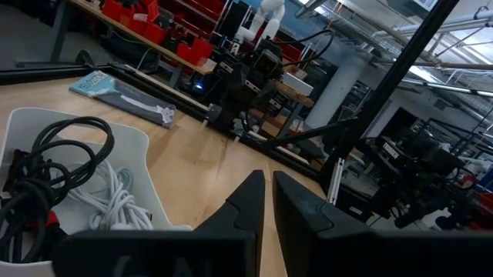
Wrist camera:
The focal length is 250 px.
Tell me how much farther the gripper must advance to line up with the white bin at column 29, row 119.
15.9 centimetres

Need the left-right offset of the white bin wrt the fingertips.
left 24.5 centimetres

